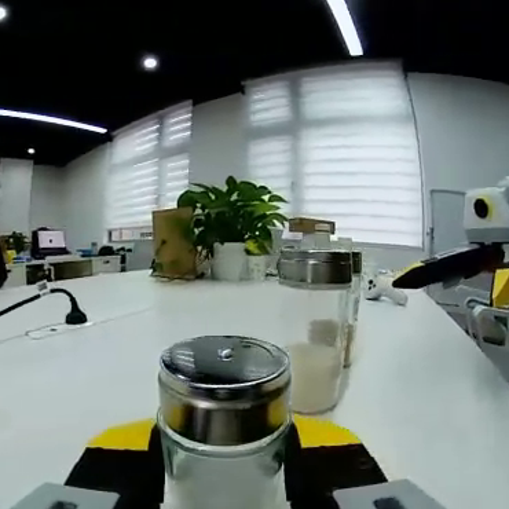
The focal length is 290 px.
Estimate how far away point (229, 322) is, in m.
0.459
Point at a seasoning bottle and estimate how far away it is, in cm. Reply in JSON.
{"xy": [224, 414], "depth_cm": 7.7}
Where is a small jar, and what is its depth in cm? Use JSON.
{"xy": [317, 275], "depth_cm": 18.1}
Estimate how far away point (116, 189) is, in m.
3.815
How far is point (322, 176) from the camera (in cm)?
229.0
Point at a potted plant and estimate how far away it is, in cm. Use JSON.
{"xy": [234, 215], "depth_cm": 92.2}
